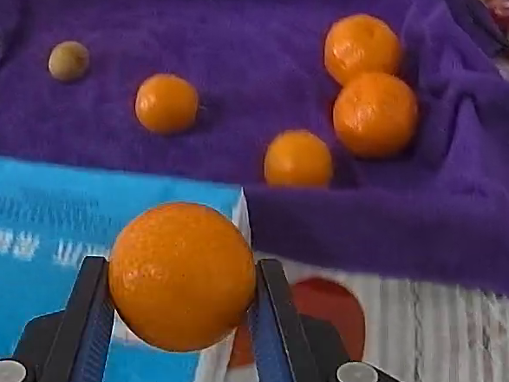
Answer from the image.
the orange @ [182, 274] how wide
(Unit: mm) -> approx. 30mm
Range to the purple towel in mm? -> approx. 198mm
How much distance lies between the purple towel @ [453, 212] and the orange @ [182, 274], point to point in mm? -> approx. 146mm
